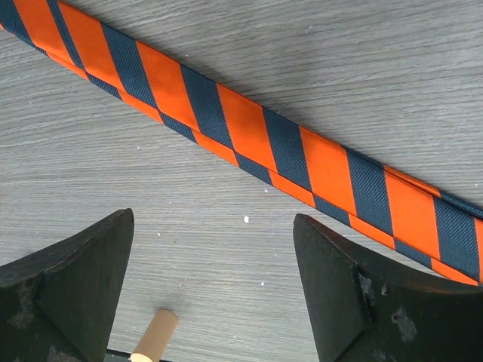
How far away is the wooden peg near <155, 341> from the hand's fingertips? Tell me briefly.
roughly 19.7 centimetres
